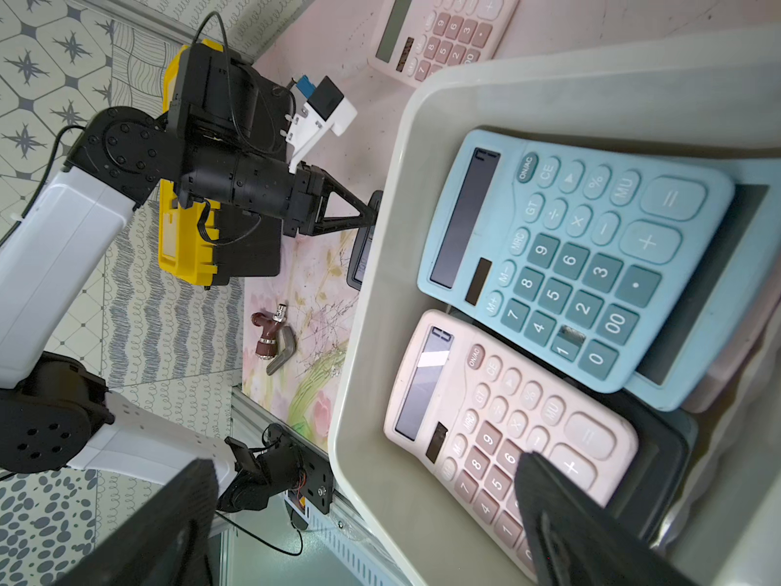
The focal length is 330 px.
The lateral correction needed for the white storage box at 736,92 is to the right.
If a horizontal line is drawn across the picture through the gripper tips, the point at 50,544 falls below it.
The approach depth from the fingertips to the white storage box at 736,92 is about 0.079 m.
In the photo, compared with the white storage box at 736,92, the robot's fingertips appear lower.
